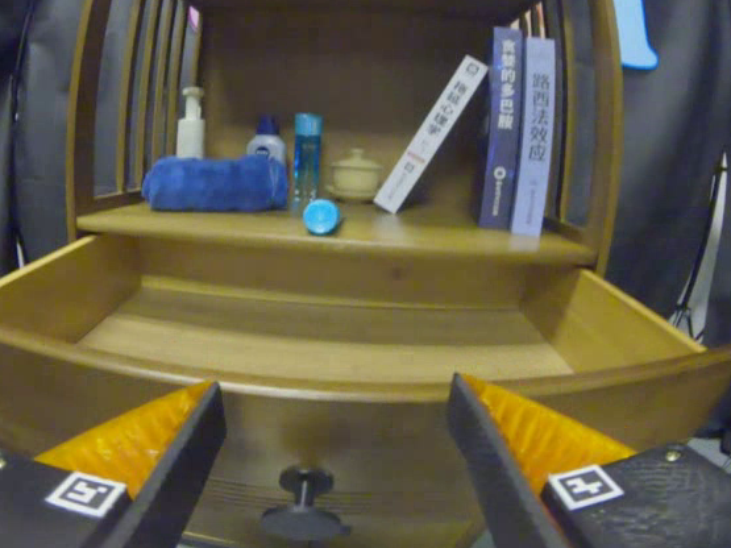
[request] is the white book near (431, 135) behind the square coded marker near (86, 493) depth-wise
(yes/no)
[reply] yes
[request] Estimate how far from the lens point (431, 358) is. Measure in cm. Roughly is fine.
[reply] 41 centimeters
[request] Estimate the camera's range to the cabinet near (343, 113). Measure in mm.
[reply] 648 millimeters
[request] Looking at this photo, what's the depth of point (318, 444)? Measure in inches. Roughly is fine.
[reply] 7 inches
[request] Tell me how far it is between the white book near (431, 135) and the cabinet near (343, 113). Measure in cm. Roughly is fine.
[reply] 22 centimeters
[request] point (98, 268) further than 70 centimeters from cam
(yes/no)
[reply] no
